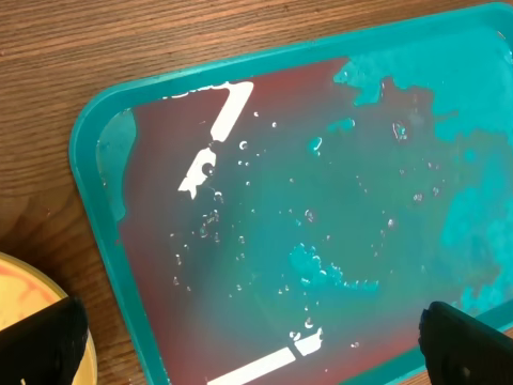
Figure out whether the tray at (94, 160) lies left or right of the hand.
left

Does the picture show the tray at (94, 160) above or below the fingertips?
above

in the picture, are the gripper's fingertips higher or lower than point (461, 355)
higher

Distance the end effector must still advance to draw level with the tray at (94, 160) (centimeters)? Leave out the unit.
15.6

